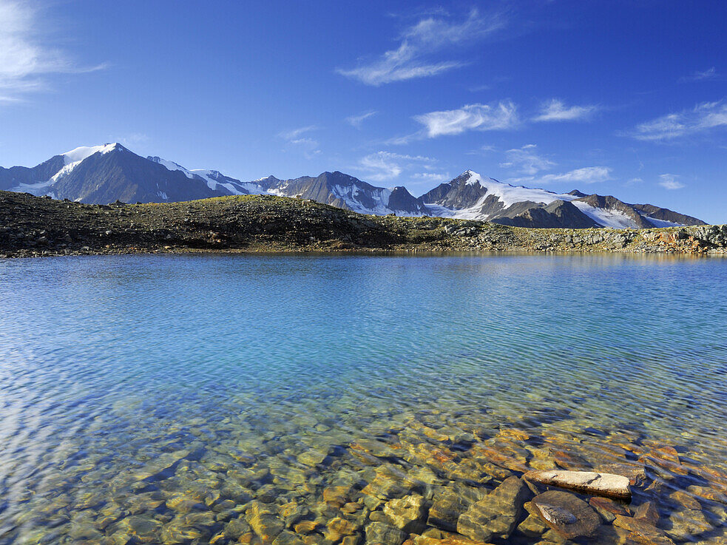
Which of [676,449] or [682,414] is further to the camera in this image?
[682,414]

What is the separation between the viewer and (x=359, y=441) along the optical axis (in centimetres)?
1008

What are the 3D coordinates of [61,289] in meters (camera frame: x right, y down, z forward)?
(-24.70, 1.42, 33.59)

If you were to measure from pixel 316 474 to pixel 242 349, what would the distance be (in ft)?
34.9

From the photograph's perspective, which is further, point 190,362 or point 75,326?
point 75,326

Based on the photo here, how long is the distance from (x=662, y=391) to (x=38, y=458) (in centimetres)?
1754

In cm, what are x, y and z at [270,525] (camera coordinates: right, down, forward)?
(-166, 453, 720)

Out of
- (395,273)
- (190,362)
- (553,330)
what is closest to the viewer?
(190,362)

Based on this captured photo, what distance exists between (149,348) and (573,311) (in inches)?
985

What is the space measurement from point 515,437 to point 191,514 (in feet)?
24.7

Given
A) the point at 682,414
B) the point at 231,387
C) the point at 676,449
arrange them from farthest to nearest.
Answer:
the point at 231,387 > the point at 682,414 > the point at 676,449

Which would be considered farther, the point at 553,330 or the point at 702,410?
the point at 553,330

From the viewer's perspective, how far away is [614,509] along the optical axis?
7.29 m

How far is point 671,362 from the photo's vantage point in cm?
1563

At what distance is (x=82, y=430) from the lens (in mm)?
10822

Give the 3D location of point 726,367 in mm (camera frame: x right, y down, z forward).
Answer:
(13943, 3671, 14831)

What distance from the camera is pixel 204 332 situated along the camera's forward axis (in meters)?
21.2

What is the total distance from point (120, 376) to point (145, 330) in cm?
708

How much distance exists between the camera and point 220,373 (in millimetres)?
15214

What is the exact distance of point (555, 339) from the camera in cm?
1935

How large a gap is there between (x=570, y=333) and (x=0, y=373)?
24.5 m

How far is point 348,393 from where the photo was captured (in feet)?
43.5

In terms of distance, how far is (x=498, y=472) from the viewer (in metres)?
8.58
